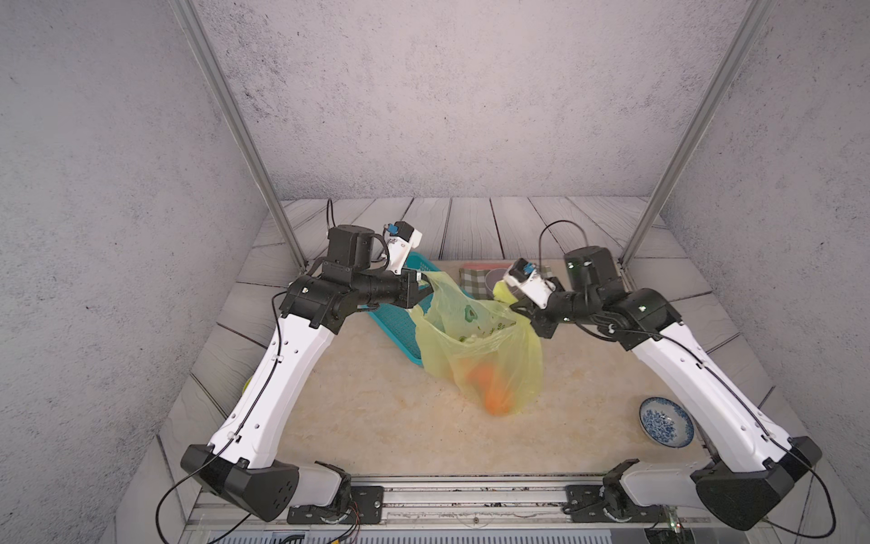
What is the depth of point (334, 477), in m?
0.63
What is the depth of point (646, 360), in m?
0.46
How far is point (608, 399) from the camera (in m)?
0.90
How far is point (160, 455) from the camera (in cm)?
65.7
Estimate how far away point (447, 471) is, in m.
0.80
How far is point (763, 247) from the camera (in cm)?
72.8
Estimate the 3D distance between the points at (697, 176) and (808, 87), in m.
0.30
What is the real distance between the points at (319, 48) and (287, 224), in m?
0.55
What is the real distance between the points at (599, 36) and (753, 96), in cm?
36.0
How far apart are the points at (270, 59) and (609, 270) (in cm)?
86.5
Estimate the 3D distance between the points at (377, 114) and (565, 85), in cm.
47.6
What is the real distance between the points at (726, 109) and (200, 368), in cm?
135.0
